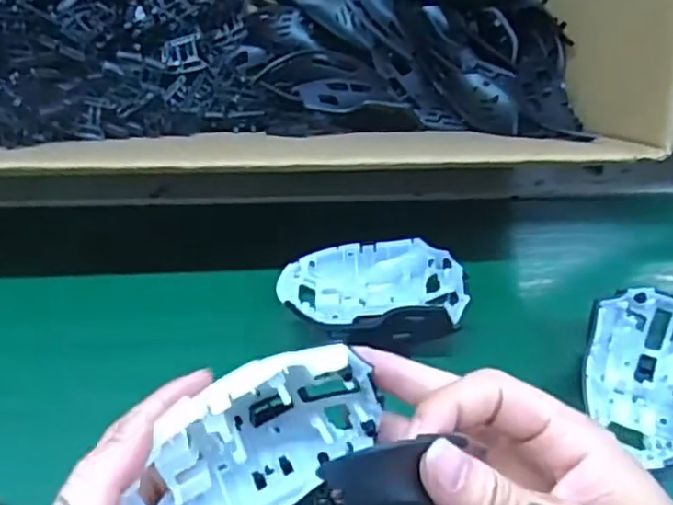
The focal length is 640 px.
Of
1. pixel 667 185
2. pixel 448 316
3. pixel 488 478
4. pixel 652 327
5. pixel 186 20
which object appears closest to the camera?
pixel 488 478

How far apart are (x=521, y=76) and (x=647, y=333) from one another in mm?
198

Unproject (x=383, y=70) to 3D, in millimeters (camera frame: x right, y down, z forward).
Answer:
(35, -139, 492)

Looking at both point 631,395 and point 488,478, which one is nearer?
point 488,478

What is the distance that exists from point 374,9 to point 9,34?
256 millimetres

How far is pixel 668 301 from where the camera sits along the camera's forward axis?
1.377ft

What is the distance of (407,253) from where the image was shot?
430 mm

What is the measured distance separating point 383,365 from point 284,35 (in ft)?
1.005

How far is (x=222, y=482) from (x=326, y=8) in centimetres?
35.6

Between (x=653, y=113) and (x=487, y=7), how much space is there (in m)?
0.158

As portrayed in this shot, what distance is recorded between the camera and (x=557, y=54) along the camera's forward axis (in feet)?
1.590

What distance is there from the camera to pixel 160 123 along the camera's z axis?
429mm

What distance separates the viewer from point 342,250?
17.01 inches

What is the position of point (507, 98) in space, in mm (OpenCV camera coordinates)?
(121, -110, 467)

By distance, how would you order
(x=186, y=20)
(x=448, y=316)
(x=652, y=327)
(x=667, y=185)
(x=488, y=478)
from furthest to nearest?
(x=667, y=185) → (x=186, y=20) → (x=652, y=327) → (x=448, y=316) → (x=488, y=478)

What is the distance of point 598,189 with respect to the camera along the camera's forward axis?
57.0cm

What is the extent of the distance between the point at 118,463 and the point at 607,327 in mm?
319

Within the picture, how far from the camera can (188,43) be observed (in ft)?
1.523

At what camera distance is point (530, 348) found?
1.370 ft

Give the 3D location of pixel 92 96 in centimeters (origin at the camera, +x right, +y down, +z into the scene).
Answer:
(-16.0, -10.3, 40.8)

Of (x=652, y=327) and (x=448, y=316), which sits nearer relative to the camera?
(x=448, y=316)

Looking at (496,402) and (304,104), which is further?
(304,104)

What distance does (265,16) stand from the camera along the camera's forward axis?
0.492 meters
